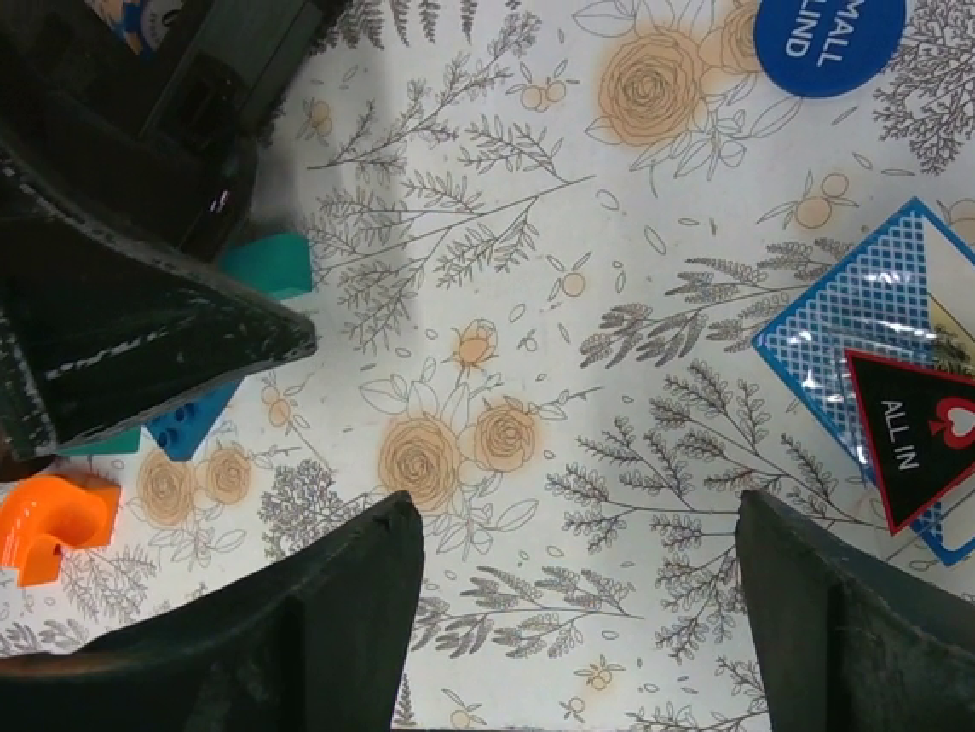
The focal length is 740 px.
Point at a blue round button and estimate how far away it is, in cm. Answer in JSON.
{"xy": [824, 38], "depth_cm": 24.5}
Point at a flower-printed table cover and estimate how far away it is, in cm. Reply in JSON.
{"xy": [568, 197], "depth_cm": 28.2}
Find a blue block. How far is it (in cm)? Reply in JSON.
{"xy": [266, 265], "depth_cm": 32.8}
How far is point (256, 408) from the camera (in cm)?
33.7
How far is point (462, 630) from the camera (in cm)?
29.6
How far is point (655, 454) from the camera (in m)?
0.268
